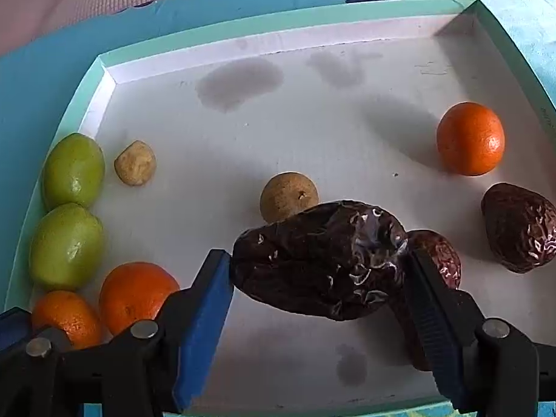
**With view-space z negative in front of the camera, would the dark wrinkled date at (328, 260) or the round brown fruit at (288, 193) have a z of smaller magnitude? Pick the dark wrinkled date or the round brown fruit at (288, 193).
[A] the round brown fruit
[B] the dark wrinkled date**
B

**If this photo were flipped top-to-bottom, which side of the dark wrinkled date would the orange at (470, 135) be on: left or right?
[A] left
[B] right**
B

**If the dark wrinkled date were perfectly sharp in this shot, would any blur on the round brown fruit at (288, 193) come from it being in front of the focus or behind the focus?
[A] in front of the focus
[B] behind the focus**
B

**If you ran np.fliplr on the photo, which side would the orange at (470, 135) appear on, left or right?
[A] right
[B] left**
B

